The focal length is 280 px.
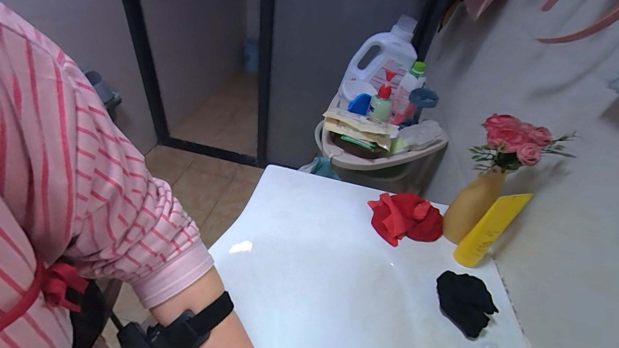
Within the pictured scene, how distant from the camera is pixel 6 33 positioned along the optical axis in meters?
0.16

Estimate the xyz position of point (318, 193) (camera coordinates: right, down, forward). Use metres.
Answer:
(0.019, 0.039, 0.573)

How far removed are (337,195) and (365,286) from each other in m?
0.18

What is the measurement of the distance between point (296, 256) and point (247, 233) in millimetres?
93

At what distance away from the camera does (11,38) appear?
161mm

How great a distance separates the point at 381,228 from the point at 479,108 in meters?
0.51

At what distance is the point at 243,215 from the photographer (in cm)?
50.6

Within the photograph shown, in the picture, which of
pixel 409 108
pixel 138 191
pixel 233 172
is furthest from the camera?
pixel 233 172

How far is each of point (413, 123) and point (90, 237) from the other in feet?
2.57

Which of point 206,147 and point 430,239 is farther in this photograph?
point 206,147

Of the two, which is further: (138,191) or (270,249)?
(270,249)

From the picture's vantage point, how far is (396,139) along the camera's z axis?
0.75 meters

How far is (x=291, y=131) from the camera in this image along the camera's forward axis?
1921mm

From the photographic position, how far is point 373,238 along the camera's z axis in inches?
20.20

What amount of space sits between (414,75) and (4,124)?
838 mm

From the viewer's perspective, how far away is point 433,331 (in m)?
0.40

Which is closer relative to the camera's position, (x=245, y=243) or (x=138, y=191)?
(x=138, y=191)

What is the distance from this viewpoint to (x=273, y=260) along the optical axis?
0.47m

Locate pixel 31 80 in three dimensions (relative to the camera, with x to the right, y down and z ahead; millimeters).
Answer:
(-167, -56, 170)

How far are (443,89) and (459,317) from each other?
2.363 feet

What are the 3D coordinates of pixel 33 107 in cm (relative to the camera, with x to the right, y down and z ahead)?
(-16.7, -4.1, 17.2)

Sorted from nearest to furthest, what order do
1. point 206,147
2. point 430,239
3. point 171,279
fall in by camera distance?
point 171,279
point 430,239
point 206,147

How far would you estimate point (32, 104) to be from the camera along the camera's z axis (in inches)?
6.75
